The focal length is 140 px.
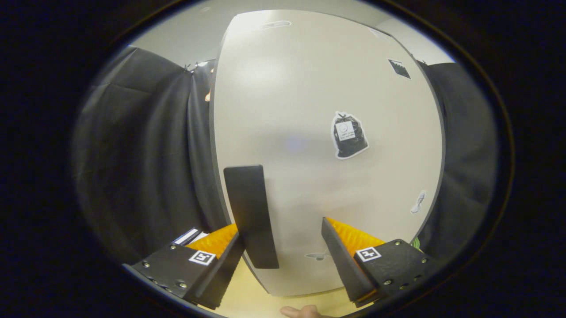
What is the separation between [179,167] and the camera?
0.640 metres

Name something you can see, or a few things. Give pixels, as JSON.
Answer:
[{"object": "closed cabinet door", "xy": [309, 132]}, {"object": "dark handle", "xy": [250, 216]}]

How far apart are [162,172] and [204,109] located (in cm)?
47.9

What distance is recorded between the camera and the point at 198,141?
0.725 meters

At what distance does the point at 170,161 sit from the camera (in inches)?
22.75

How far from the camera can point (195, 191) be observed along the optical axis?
0.740m

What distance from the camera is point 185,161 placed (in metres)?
0.689

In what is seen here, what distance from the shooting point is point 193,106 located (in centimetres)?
69.7

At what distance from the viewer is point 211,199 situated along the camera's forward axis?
0.776 metres

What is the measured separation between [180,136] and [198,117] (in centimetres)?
16.9

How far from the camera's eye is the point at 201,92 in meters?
0.688

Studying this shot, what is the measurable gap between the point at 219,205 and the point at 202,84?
905 mm

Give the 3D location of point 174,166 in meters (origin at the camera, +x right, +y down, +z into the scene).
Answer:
(-0.600, 0.012, 0.604)

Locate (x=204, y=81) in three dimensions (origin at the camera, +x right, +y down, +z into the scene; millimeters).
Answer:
(-537, -623, 677)
